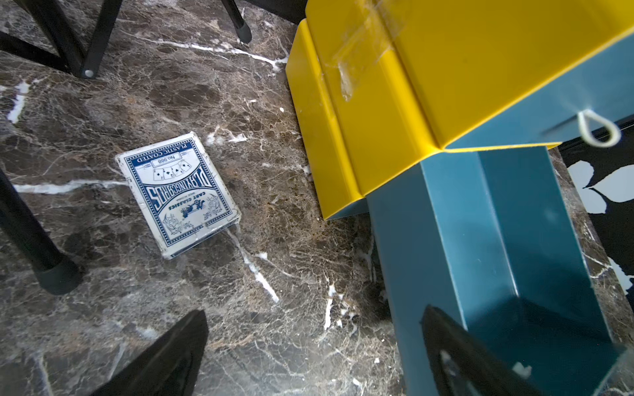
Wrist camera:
Query: What is the forward (approach-axis) distance from the jaw tips to the blue playing-card box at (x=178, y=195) (metres)?
Result: Looking down the gripper's axis, the fingertips are behind the blue playing-card box by 0.107 m.
Query: Does aligning the hand with the blue playing-card box involve moving right? True or false?
Result: False.
